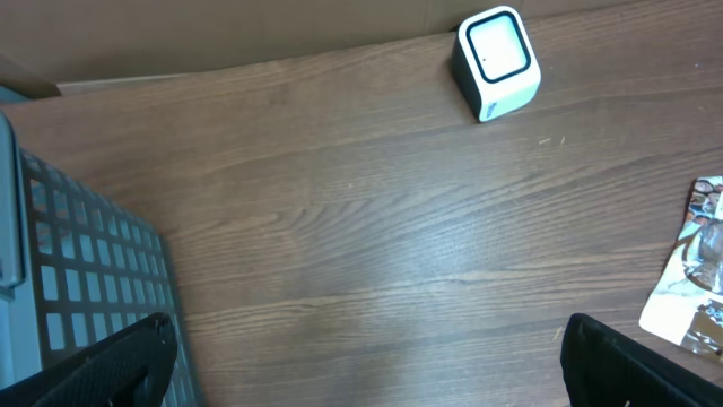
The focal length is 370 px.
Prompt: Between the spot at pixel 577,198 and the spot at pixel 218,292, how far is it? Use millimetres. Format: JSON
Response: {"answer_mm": 510}

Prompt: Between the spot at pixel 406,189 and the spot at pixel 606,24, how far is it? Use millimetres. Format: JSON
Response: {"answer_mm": 420}

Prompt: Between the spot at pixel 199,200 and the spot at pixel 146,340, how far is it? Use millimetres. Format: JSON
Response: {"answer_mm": 495}

